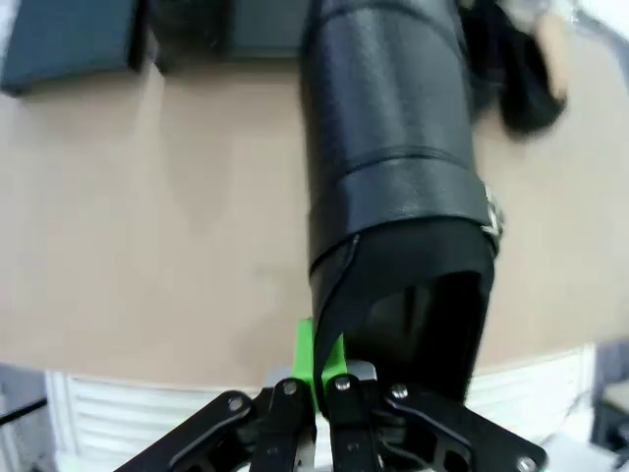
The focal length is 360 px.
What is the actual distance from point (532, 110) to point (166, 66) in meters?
0.458

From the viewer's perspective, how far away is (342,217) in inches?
3.91

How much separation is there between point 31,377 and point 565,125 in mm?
1865

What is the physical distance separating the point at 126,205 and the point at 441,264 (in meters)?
0.377

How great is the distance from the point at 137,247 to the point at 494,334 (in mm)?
448

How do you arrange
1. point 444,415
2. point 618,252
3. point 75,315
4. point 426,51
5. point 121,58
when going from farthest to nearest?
point 618,252
point 75,315
point 121,58
point 426,51
point 444,415

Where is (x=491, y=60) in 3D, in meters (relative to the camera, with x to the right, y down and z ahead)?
(0.218, -0.228, 0.370)

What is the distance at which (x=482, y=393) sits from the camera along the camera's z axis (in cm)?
54.1

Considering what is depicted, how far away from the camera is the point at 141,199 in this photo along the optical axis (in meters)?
0.371

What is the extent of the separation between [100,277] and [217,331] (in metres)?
0.152

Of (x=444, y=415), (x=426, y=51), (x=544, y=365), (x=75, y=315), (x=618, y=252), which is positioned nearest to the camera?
(x=444, y=415)

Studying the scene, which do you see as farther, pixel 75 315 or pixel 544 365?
pixel 544 365

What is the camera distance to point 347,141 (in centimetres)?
10.4

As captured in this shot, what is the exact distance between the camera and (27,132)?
1.161ft

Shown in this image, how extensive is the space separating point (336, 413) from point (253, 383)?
1.000 feet

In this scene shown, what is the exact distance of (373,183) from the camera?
0.097 meters

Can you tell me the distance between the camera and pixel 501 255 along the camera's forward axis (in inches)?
16.72

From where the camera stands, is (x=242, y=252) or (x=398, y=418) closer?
(x=398, y=418)

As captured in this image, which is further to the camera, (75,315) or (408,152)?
(75,315)

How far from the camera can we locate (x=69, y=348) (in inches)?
13.31

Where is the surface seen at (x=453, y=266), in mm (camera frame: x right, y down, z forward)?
(38, 7, 96)

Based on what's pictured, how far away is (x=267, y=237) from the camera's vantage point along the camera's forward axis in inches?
15.23

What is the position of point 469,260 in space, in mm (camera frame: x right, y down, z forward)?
(45, 5, 99)
